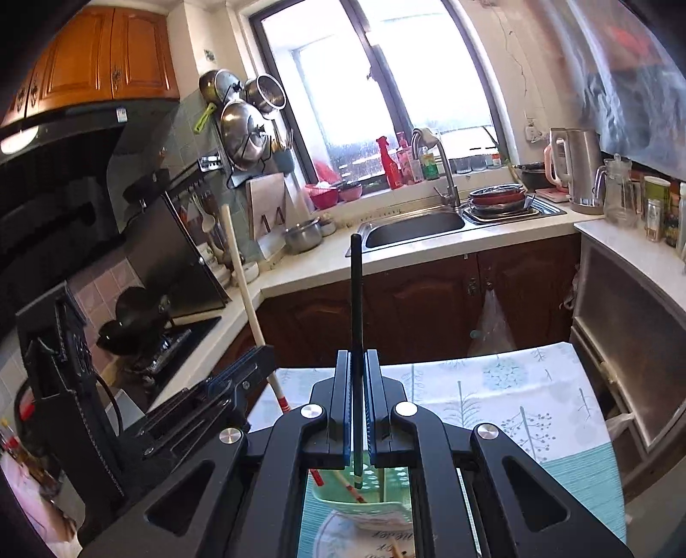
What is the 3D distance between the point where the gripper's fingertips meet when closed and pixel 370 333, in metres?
0.825

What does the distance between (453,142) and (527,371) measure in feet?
4.007

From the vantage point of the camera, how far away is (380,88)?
1.122m

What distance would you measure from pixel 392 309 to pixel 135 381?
0.930 meters

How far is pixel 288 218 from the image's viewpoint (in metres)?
1.280

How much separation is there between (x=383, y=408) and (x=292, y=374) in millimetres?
630

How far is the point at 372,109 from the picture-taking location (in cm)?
120.1

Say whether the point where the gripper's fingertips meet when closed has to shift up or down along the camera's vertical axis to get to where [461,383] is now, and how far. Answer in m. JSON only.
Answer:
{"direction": "down", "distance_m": 0.143}

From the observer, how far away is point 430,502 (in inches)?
1.74

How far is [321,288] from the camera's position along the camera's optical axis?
0.896m

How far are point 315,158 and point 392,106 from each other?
0.538m

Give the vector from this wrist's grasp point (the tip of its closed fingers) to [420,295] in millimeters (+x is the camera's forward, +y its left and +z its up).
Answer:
(717, -219, 33)

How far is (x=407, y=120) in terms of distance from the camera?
1.178m

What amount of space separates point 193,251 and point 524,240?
3.619 ft

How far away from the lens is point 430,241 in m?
0.840

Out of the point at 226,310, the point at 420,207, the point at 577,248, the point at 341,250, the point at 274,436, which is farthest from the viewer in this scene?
the point at 420,207

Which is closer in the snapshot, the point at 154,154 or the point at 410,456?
the point at 410,456

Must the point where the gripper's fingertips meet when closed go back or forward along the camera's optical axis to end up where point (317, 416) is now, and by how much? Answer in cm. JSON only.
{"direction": "back", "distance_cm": 5.3}

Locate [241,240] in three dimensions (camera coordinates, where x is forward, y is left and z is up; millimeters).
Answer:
(1079, 493, 240)

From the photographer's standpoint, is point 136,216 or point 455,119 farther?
point 455,119

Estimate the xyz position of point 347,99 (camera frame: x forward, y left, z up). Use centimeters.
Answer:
(120.4, 3.1, 110.6)

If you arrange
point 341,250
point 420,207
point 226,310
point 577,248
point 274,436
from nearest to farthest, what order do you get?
point 274,436 → point 577,248 → point 226,310 → point 341,250 → point 420,207

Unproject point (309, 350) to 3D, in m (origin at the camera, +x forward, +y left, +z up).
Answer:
(1.048, 0.175, -0.229)

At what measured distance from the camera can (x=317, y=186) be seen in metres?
1.352

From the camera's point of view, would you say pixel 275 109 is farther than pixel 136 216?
Yes

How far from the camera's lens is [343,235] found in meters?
1.257

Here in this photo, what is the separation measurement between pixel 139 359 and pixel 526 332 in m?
1.391
